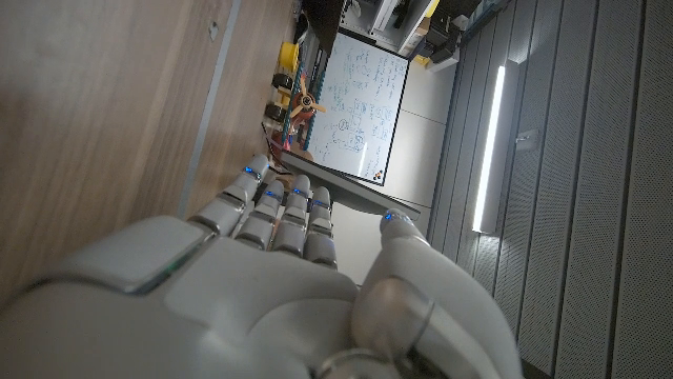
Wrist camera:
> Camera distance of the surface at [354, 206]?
about 607 mm
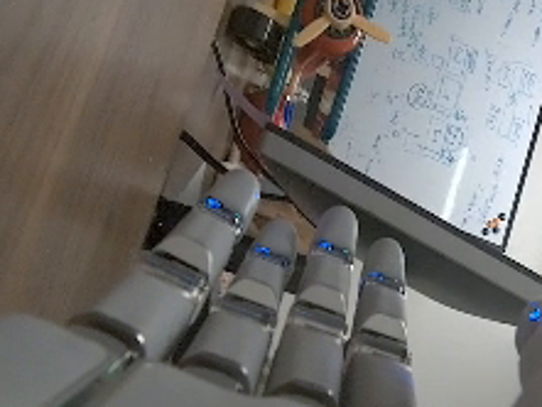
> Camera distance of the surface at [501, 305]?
about 462 mm
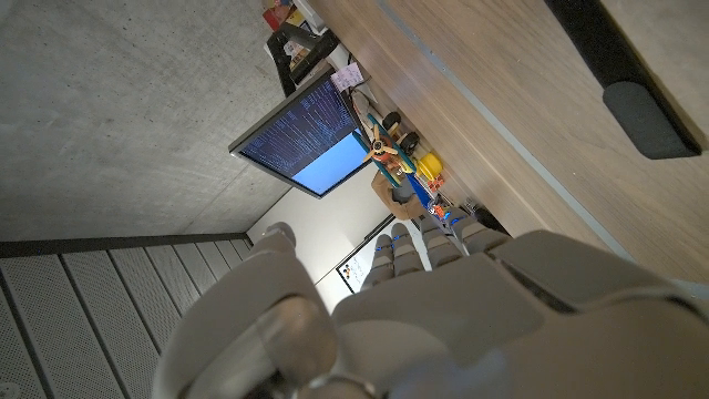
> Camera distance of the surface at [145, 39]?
about 896 mm
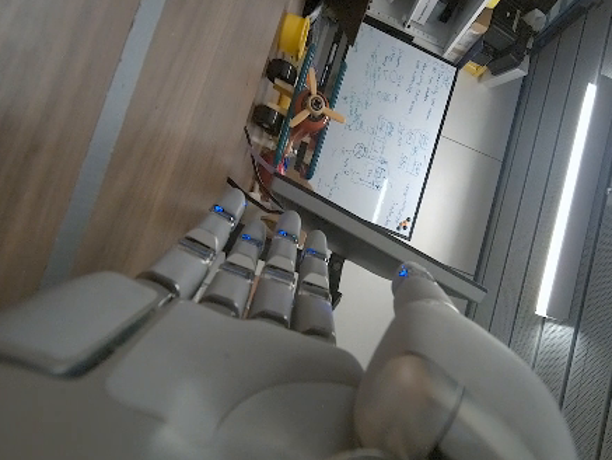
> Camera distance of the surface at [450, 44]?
about 2045 mm
